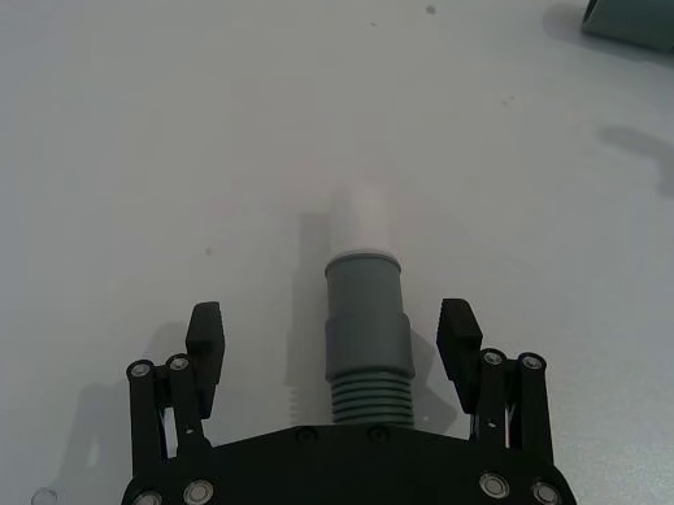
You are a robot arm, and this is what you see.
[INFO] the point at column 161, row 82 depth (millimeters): 226
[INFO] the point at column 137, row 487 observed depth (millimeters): 96
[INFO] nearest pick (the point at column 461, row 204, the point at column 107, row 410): point at column 107, row 410
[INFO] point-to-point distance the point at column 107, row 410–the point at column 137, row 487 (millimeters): 80
